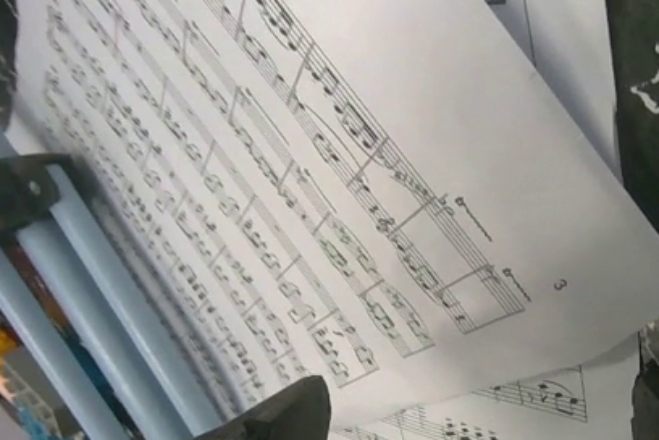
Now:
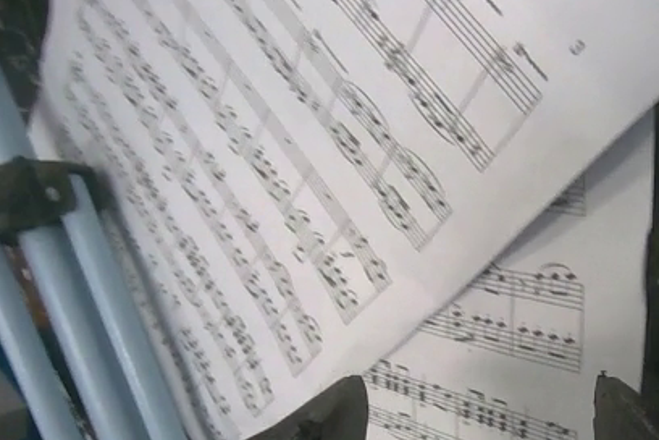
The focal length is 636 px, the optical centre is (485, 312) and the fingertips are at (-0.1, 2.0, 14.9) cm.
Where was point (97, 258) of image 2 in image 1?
[94, 248]
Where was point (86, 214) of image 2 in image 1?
[72, 203]
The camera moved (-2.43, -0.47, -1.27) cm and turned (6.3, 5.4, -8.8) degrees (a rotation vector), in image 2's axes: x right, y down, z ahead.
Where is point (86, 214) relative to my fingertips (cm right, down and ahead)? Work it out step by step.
Same point in image 1: (72, 203)
Lens distortion: small
Corrected for the turn = (72, 203) rotated by (-6.3, -5.4, 8.8) degrees = (8, 200)
Shift in x = 8 - 86 = -78 px
Pixels from centre = 8 - 485 = -477 px
Depth = (focal length * move right - pixels from centre * move ahead) / shift = (636 * (-2.43) - (-477) * (-1.27)) / (-78) = (-1545.48 - 605.79) / (-78) = -2151.27 / (-78) = 27.6 cm
Right of the camera ≈ -17.5 cm
Down from the camera ≈ -4.3 cm
Offset = (right, down, depth) - fingertips = (-17.5, -4.3, 27.6) - (-0.1, 2.0, 14.9) = (-17.4, -6.3, 12.7) cm
Between the fingers? no
